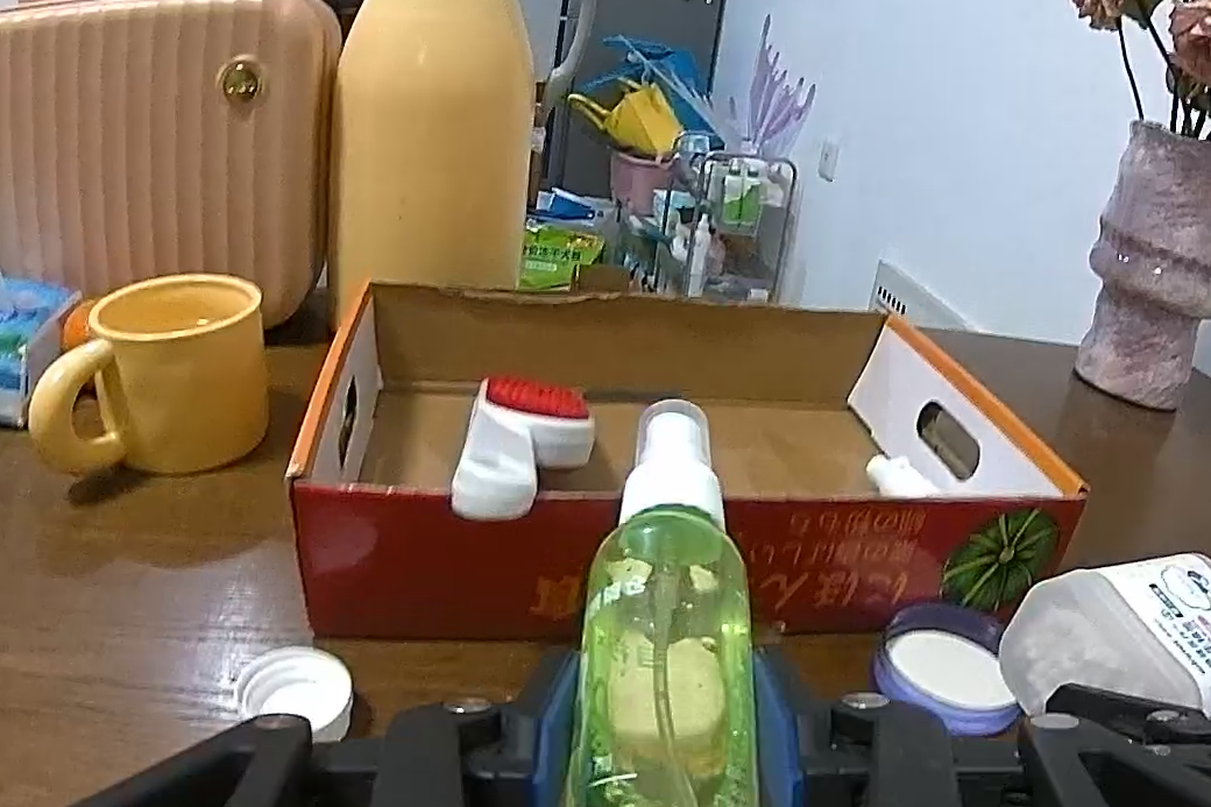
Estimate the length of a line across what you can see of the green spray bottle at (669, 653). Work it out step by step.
Real size ≈ 2.9 cm
Edge pixels: (579, 653), (753, 653)
Size in pixels = 753 − 579 = 174 px
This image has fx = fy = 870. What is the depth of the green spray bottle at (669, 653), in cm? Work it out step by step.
Distance = focal length × real size ÷ size in pixels = 870 × 2.9 ÷ 174 = 14.5 cm
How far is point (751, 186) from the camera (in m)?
2.03
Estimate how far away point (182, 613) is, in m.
0.31
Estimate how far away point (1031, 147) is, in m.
1.21
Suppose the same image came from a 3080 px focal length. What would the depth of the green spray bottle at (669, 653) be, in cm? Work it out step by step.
Distance = focal length × real size ÷ size in pixels = 3080 × 2.9 ÷ 174 = 51.3 cm
